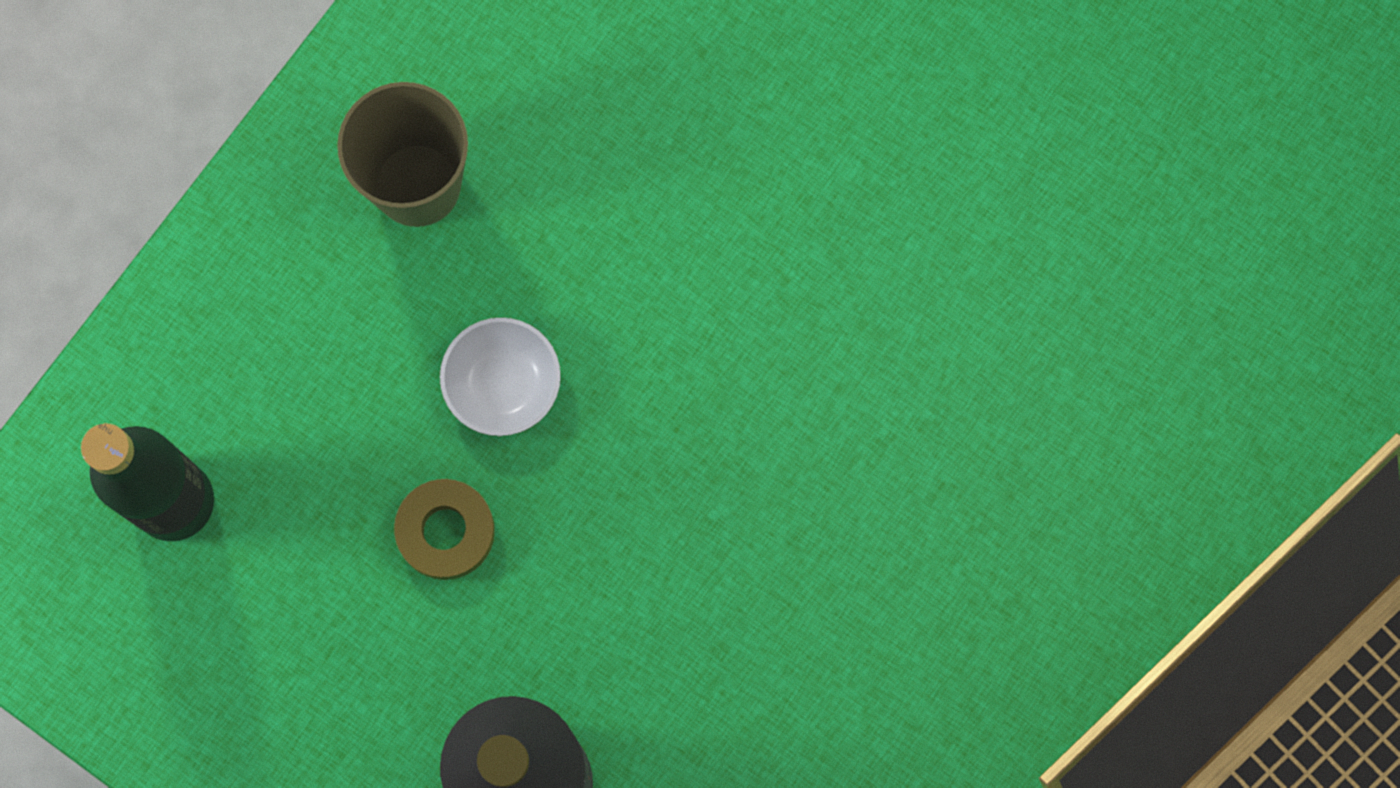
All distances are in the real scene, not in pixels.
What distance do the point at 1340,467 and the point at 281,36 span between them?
1393 millimetres

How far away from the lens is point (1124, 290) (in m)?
1.948

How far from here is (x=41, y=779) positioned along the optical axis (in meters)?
2.722

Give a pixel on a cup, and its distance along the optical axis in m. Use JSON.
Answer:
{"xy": [405, 151], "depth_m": 1.959}

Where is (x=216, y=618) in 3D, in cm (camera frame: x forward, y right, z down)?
(189.7, -34.6, 16.1)

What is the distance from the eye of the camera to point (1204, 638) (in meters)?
1.710

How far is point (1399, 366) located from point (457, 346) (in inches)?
27.07

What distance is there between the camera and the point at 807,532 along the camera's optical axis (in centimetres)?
191.2

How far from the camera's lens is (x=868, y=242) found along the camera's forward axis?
1953mm

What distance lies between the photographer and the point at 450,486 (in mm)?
1897

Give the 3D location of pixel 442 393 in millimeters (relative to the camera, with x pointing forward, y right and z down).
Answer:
(1929, -187, 0)

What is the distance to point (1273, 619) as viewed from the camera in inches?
69.79

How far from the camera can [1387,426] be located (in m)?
1.930

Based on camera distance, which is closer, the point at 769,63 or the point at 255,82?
the point at 769,63

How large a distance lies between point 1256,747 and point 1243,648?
0.446 feet

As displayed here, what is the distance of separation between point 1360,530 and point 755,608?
0.427 metres

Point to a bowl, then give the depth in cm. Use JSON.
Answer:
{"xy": [500, 376], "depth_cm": 192.8}
